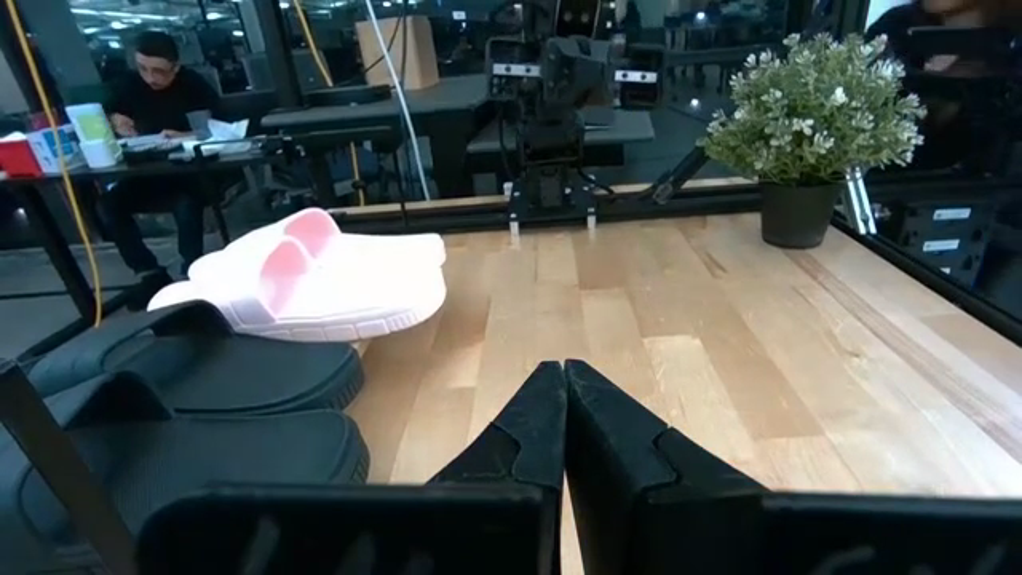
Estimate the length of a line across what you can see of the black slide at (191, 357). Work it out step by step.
Actual span ~ 18.8 cm
Edge pixels: (60, 348), (361, 369)
Span in pixels = sqrt((361 - 60)**2 + (369 - 348)**2) = 302 px
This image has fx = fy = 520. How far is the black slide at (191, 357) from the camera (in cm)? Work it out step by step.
Depth = focal length * actual span / span in pixels = 520 * 18.8 / 302 = 32.4 cm
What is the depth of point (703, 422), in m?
0.358
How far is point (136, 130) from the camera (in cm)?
221.5
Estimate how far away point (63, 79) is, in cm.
278.7
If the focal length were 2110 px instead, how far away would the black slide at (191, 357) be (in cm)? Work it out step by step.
Depth = focal length * actual span / span in pixels = 2110 * 18.8 / 302 = 131.4 cm
